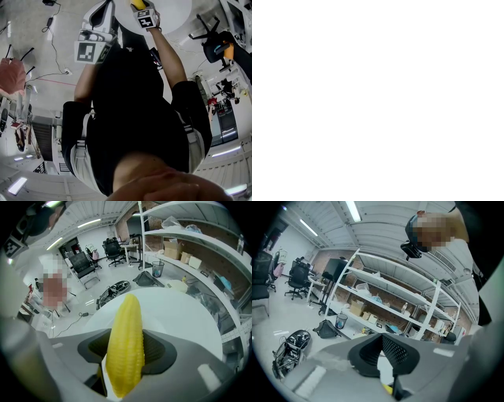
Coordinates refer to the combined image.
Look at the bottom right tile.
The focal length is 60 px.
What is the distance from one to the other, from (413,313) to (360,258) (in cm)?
200.7

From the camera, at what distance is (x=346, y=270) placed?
118.9 centimetres

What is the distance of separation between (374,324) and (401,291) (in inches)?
32.64

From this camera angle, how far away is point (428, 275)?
1408 millimetres

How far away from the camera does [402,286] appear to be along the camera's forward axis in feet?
5.066

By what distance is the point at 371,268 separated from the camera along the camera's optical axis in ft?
5.285

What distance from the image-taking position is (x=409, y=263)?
1.423m

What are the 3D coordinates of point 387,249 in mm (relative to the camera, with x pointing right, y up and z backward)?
(288, 1829, -1633)

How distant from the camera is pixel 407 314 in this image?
0.954m

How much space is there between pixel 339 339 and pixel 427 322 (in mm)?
1725

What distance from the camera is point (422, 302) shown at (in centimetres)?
100.3

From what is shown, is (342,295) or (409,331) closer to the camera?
(409,331)

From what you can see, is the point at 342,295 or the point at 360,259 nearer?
the point at 360,259

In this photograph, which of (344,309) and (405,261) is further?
(405,261)

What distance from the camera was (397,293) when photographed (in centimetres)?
140.8

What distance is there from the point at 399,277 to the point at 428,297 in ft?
3.341

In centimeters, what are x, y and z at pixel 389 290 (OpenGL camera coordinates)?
(25.8, 31.0, -150.5)
